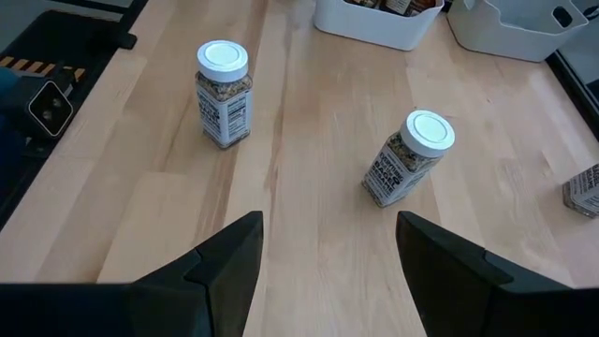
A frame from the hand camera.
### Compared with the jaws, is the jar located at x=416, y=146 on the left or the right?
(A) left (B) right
B

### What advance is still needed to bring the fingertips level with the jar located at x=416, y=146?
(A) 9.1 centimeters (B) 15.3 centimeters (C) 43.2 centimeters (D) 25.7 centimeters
B

